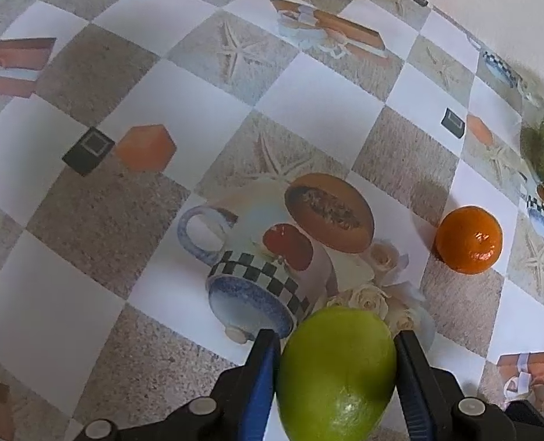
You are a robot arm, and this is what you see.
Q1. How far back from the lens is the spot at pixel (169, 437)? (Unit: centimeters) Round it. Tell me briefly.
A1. The camera is 6 cm from the spot at pixel (169, 437).

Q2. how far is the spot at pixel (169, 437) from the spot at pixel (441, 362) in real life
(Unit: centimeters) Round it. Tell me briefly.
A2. Just about 17 cm.

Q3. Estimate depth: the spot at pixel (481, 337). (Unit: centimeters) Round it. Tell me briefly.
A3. It's about 19 cm away.

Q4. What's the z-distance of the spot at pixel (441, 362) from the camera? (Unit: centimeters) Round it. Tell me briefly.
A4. That's 18 cm.

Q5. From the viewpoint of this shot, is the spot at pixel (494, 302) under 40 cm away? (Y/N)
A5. Y.

